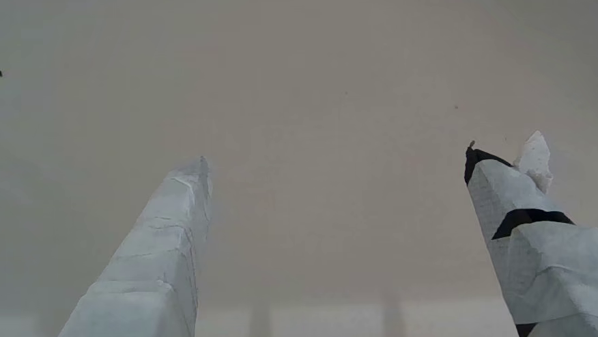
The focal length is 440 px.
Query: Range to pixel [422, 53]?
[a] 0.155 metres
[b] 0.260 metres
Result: b
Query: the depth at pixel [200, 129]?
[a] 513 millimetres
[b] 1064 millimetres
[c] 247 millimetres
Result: c
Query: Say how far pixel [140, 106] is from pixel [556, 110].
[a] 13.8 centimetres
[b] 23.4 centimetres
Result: b
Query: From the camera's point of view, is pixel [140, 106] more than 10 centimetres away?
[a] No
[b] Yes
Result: b
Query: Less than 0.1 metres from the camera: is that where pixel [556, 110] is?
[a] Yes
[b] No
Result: b
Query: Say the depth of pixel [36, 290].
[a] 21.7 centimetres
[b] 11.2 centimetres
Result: a
